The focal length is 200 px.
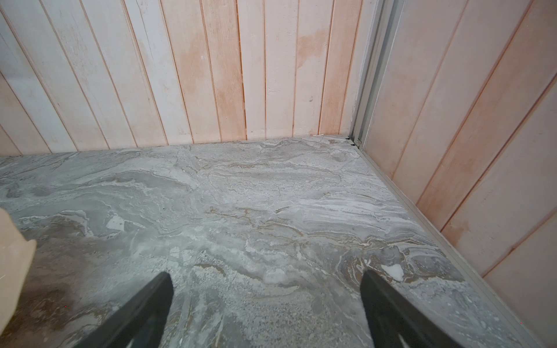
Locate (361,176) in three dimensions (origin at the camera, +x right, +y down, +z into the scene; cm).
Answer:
(16.8, 0.9, 33.9)

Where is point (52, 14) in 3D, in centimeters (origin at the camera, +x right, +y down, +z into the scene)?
(-38.9, -26.9, 35.8)

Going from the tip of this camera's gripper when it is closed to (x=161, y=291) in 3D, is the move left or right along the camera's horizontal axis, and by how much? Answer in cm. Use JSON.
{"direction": "left", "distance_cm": 4.3}

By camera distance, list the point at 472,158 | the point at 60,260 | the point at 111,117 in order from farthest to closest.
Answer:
the point at 111,117, the point at 472,158, the point at 60,260

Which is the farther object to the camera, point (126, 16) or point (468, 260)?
point (126, 16)

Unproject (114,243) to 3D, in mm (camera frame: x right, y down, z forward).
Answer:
(-193, 87, 251)

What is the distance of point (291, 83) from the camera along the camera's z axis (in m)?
0.442

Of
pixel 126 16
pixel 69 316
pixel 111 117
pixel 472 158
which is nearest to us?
pixel 69 316

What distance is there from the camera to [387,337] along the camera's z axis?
0.077m

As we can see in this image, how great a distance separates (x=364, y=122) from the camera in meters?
0.466

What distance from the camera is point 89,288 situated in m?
0.207

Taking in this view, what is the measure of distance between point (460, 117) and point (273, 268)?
0.317 meters

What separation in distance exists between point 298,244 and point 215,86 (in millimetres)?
360

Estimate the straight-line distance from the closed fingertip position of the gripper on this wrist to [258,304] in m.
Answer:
0.121

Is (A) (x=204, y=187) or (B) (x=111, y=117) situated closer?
(A) (x=204, y=187)

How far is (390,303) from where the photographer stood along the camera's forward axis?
0.240 ft

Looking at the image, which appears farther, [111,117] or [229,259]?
[111,117]

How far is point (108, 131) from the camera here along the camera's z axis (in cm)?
47.1

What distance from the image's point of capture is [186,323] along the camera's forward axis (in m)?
0.180

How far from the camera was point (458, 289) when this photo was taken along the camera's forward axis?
195 millimetres

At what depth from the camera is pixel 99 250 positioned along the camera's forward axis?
0.243 metres

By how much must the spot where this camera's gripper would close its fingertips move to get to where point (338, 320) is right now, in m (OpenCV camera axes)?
(0.069, 0.078, 0.084)

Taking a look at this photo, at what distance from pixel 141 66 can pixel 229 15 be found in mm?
209

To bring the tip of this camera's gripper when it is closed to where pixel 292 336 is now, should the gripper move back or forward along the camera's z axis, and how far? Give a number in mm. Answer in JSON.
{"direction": "forward", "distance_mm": 76}

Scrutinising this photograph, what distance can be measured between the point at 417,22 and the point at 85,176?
2.105ft

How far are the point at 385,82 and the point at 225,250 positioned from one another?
1.415ft

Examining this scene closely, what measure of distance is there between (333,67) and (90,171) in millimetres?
539
